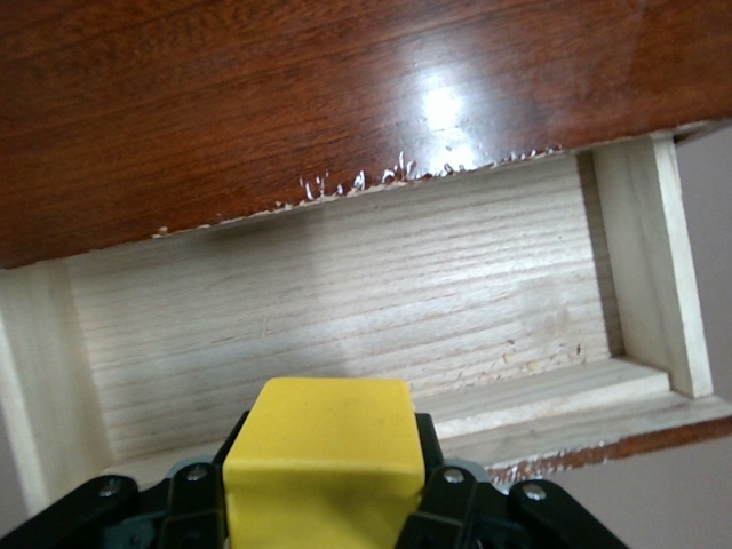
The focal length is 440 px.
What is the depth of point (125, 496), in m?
0.105
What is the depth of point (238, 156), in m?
0.163
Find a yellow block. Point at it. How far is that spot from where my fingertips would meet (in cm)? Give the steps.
Where the fingertips would meet: pixel (339, 437), depth ≈ 16.4 cm
Yellow block: pixel (324, 468), depth ≈ 10.6 cm
Ahead = object depth - fingertip depth = 10.6 - 16.4 = -5.8 cm
Right of the fingertips ≈ 0.0 cm
Down from the fingertips ≈ -1.3 cm
Straight-line distance = sqrt(ahead^2 + right^2 + down^2) = sqrt((-5.8)^2 + 0.0^2 + (-1.3)^2) = 5.9 cm
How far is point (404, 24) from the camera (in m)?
0.163
